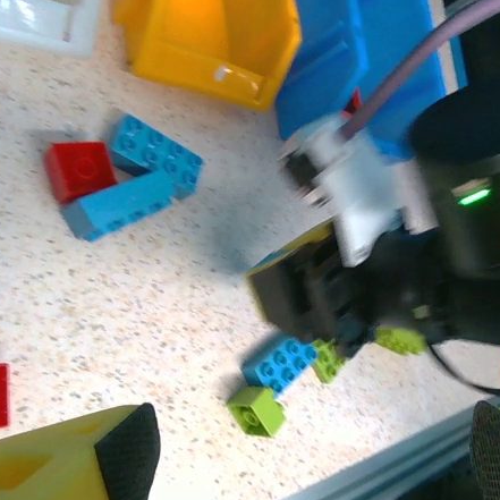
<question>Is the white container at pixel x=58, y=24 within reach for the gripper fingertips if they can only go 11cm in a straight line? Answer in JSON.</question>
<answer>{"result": false}</answer>
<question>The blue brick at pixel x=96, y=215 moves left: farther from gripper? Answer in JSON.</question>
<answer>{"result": true}</answer>
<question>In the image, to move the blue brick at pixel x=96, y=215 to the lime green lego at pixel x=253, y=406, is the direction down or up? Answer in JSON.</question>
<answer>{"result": "down"}</answer>
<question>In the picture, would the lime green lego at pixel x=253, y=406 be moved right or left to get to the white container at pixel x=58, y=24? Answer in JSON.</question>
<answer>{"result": "left"}</answer>
